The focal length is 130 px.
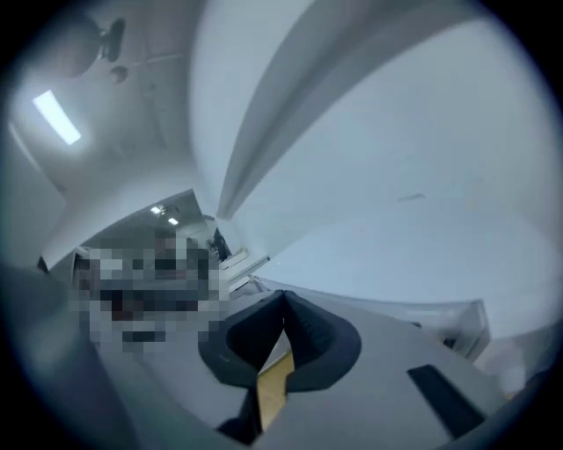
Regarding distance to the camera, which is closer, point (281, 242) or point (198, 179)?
point (281, 242)

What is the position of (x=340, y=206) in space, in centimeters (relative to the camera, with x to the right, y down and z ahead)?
(21.5, -6.4, 47.2)

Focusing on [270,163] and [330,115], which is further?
[270,163]

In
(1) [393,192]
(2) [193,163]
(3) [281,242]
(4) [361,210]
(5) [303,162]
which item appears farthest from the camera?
(2) [193,163]

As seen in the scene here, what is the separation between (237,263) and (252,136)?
1296 millimetres

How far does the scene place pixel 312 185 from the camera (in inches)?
21.19

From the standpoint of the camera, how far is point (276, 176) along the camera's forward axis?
2.295 ft

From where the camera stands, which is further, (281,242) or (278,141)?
(281,242)

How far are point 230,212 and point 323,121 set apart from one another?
1.641 meters

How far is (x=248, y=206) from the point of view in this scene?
1196 mm

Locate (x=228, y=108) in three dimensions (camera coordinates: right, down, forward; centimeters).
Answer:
(-25.2, -53.1, 47.0)

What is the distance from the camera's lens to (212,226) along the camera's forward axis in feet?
6.957

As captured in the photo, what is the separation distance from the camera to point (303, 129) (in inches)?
17.65

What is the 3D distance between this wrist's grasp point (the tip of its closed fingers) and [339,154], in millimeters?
445

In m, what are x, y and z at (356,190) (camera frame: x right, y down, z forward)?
(0.241, -0.112, 0.399)

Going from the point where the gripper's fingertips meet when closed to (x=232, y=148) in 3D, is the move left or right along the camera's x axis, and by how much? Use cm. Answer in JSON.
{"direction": "left", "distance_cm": 25.0}

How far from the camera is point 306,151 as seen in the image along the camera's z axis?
0.485 m

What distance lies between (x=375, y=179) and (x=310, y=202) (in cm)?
29.1

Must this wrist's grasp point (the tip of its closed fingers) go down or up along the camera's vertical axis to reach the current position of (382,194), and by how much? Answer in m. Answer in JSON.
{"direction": "up", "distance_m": 0.141}

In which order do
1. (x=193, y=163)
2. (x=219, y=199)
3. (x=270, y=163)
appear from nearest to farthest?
1. (x=270, y=163)
2. (x=219, y=199)
3. (x=193, y=163)

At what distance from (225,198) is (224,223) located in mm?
873

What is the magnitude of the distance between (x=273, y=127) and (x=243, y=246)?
1.776 metres

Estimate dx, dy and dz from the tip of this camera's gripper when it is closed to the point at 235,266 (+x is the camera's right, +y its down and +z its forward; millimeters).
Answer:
(-517, 413, 1262)

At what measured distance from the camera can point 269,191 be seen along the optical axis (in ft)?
2.667

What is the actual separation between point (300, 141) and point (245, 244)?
63.73 inches

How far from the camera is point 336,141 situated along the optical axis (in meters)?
0.377

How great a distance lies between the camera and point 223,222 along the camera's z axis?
6.804 ft
